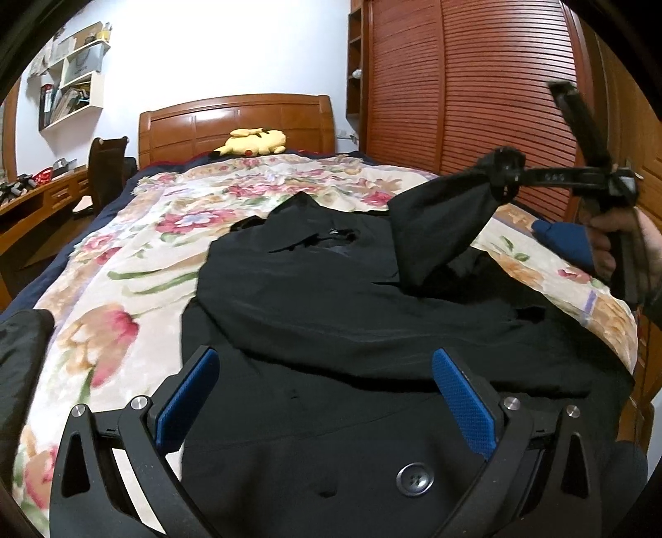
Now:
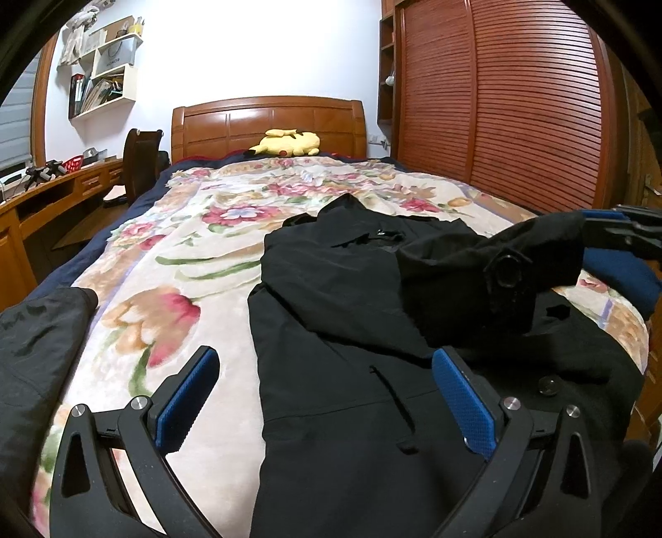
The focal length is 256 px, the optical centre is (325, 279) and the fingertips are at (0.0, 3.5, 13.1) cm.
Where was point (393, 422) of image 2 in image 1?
[307, 456]
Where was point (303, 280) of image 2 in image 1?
[230, 293]
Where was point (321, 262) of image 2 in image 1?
[249, 272]
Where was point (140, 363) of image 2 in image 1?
[85, 384]
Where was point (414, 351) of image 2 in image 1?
[348, 367]
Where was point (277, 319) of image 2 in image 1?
[202, 337]
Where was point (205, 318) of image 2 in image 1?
[142, 336]
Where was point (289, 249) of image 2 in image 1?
[219, 260]
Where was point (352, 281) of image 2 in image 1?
[284, 289]
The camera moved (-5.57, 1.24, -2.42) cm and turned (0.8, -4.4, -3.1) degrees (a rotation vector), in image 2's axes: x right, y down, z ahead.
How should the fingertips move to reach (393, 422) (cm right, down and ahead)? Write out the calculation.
In image 1: (307, 456)
Lens distortion: too large to triangulate
Depth by eye ≈ 16.4 cm
Right of the camera ≈ 5.1 cm
Down from the camera ≈ 10.7 cm
Offset = (right, down, depth) − fingertips = (5.1, 10.7, 16.4) − (0.0, 3.5, 13.1) = (5.1, 7.2, 3.3) cm
If I closed now, would that point be between the fingertips? no
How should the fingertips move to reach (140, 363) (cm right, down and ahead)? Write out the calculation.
In image 1: (85, 384)
Lens distortion: too large to triangulate
Depth by eye ≈ 20.0 cm
Right of the camera ≈ -18.8 cm
Down from the camera ≈ 8.6 cm
Offset = (right, down, depth) − fingertips = (-18.8, 8.6, 20.0) − (0.0, 3.5, 13.1) = (-18.8, 5.1, 6.9) cm
If I closed now, would that point be between the fingertips? no
